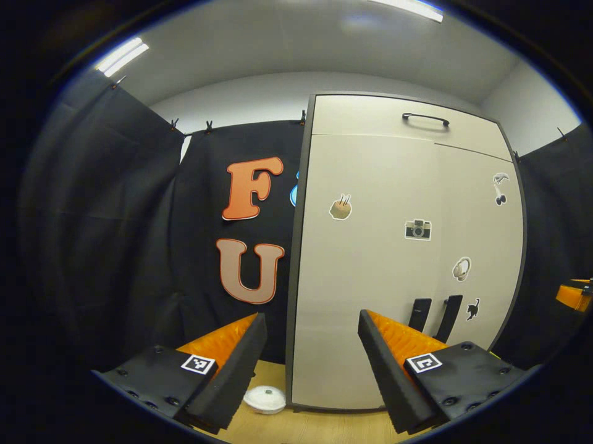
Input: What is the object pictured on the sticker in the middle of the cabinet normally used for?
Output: Taking photographs
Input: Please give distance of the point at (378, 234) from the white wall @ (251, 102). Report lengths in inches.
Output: 48.0 inches
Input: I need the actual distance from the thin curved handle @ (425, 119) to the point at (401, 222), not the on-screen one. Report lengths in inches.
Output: 13.4 inches
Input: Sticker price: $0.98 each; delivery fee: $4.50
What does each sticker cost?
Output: $0.98
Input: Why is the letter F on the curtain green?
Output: It isn't green; it's orange.
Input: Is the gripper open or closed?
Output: Open
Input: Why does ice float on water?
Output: Ice floats because it is less dense than liquid water.
